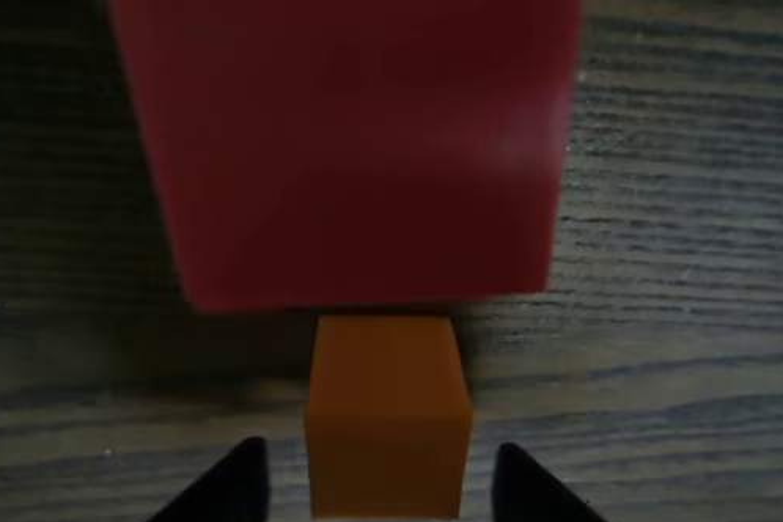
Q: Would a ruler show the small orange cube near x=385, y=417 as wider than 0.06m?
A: No.
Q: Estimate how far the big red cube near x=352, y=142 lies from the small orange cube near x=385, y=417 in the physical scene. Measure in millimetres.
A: Just about 40mm.
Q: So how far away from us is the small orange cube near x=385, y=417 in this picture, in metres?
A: Looks like 0.076m.
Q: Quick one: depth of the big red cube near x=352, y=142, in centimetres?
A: It's 6.2cm away.
